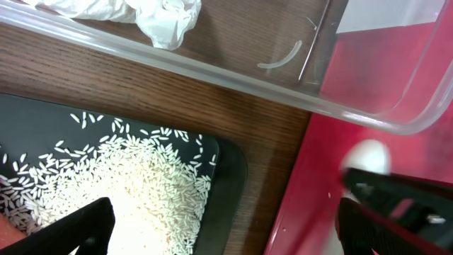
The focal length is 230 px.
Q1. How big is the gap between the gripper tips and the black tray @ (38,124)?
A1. 137 mm

